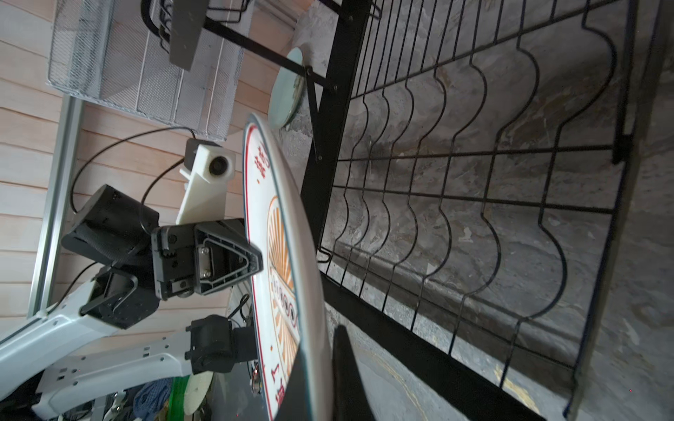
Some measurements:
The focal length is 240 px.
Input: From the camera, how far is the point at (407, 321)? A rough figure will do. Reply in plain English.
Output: Somewhere near 25 cm.
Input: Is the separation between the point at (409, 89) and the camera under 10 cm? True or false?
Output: False.
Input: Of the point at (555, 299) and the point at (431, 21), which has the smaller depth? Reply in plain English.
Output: The point at (555, 299), I think.
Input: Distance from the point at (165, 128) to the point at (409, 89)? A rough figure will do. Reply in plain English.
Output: I'd say 61 cm.
